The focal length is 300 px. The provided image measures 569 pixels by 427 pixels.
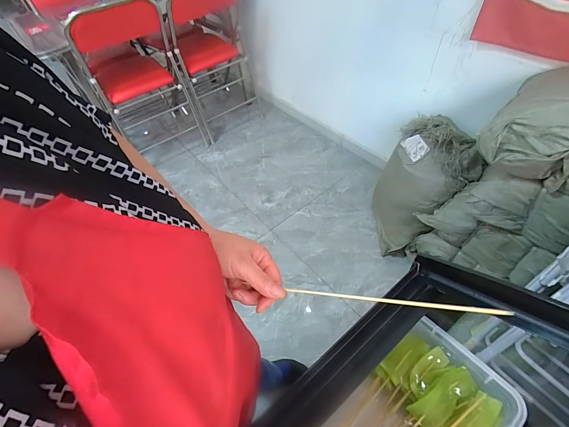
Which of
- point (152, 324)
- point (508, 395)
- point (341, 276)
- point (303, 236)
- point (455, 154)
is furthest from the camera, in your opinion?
point (303, 236)

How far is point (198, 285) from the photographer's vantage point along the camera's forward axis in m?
0.227

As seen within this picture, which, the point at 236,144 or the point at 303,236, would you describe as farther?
the point at 236,144

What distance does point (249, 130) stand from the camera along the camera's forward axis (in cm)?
212.1

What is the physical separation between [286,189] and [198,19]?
1.555 metres

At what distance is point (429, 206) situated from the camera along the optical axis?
1129 mm

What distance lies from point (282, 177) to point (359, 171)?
454mm

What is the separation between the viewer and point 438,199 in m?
1.103

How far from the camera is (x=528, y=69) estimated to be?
848 mm

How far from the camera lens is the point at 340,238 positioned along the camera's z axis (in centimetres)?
145.5

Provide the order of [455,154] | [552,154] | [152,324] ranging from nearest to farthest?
[152,324] → [552,154] → [455,154]

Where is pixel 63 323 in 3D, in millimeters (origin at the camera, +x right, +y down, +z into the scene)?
(-105, 52, 142)

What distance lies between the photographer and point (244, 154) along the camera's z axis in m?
2.010

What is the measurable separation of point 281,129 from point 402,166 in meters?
1.107

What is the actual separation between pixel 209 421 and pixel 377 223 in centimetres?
131.2

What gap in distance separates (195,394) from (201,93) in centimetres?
261.3

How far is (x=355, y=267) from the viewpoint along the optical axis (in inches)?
52.61

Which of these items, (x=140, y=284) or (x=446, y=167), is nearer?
(x=140, y=284)

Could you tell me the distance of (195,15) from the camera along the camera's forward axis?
7.296ft

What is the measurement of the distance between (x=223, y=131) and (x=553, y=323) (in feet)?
7.030

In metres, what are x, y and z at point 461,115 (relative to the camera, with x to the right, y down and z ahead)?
(0.668, -0.368, 1.125)

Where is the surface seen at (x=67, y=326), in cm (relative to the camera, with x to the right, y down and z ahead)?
(-10.4, 5.4, 14.3)
